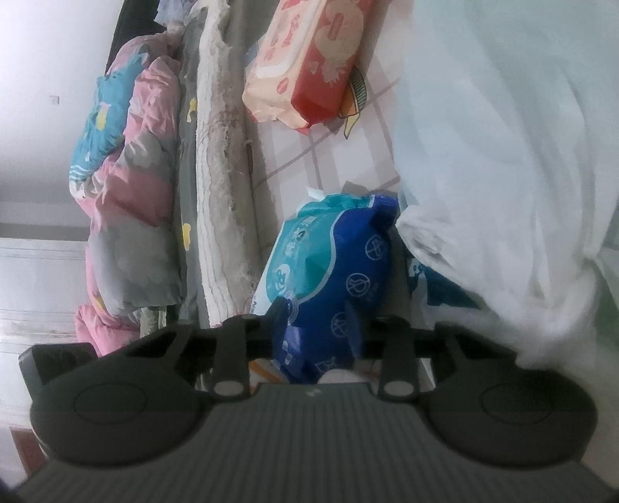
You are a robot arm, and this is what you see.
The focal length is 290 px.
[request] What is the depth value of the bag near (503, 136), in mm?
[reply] 56
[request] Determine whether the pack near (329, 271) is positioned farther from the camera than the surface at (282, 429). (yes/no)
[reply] yes
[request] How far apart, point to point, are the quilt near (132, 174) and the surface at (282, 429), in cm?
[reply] 66.9
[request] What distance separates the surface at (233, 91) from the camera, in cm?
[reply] 37.2
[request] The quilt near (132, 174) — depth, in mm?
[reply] 547
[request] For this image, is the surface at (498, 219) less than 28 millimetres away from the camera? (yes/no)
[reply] no
